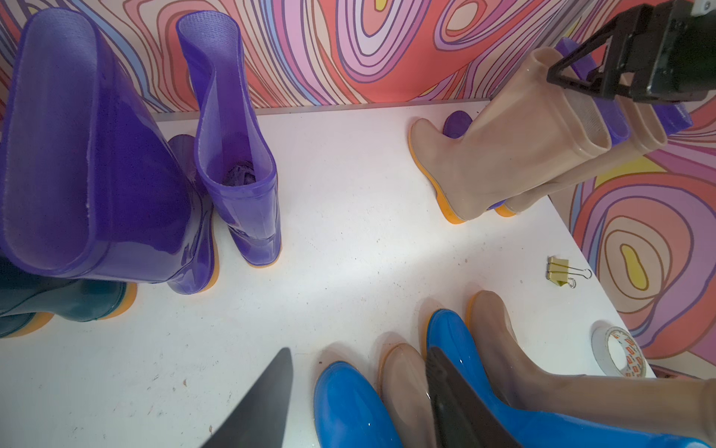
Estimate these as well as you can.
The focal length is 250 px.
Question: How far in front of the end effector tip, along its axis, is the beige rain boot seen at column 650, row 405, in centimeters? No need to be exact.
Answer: 7 cm

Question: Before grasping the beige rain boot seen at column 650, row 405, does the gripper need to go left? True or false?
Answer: false

